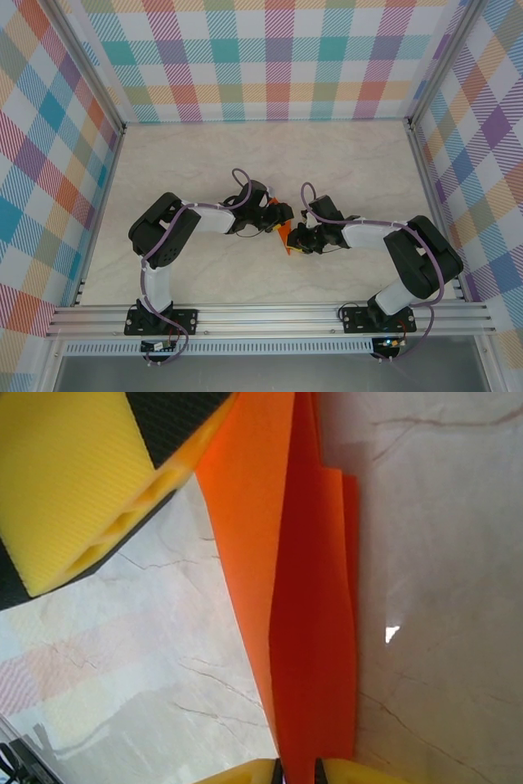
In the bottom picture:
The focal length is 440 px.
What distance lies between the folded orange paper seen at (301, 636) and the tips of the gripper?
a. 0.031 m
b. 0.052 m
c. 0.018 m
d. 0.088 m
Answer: a. 0.031 m
